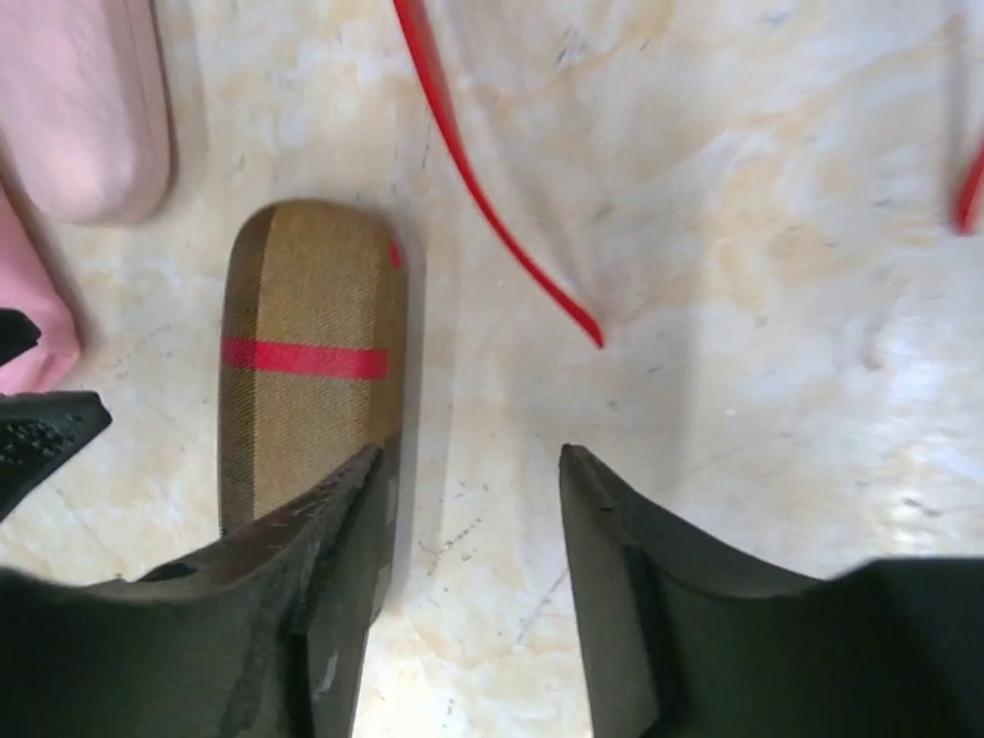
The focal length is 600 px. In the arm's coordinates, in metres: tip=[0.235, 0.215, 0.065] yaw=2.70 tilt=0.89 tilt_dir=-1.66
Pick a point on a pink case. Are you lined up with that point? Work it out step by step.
Pink case: pixel (83, 114)
Going straight down, the gripper lands at: (545, 425)
Error right in the image ≈ -0.172 m
Error up in the image ≈ 0.112 m
Image right, in the arm's axes = (cos(yaw), sin(yaw)) = (cos(2.70), sin(2.70)) = (-0.904, 0.427)
Image up, in the arm's axes = (-sin(yaw), cos(yaw)) = (-0.427, -0.904)
Move = error right · image right + error up · image up = -0.172 · (-0.904, 0.427) + 0.112 · (-0.427, -0.904) = (0.108, -0.175) m
Goal = tip + move = (0.235, 0.215) + (0.108, -0.175) = (0.343, 0.040) m
Length of the move = √(0.108² + (-0.175)²) = 0.206 m
Lined up (within 0.02 m)? 0.206 ≥ 0.02, so no
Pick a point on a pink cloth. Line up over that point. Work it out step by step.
Pink cloth: pixel (28, 292)
Going straight down, the gripper lands at: (545, 425)
Error right in the image ≈ -0.242 m
Error up in the image ≈ 0.048 m
Image right, in the arm's axes = (cos(yaw), sin(yaw)) = (cos(2.70), sin(2.70)) = (-0.904, 0.427)
Image up, in the arm's axes = (-sin(yaw), cos(yaw)) = (-0.427, -0.904)
Move = error right · image right + error up · image up = -0.242 · (-0.904, 0.427) + 0.048 · (-0.427, -0.904) = (0.198, -0.147) m
Goal = tip + move = (0.235, 0.215) + (0.198, -0.147) = (0.433, 0.068) m
Length of the move = √(0.198² + (-0.147)²) = 0.247 m
Lined up before the move (within 0.02 m)? 0.247 ≥ 0.02, so no
